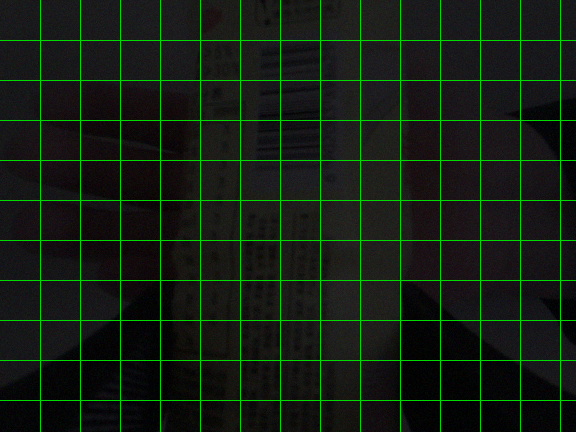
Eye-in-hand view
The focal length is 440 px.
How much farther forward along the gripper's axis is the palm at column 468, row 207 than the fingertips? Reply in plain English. Approx. 1.2 in.
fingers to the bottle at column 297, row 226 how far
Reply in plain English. The bottle at column 297, row 226 is 1.7 in away.
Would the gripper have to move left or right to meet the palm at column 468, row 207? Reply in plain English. Right for the palm at column 468, row 207.
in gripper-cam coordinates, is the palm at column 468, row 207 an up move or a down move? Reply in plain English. Needs to go up.
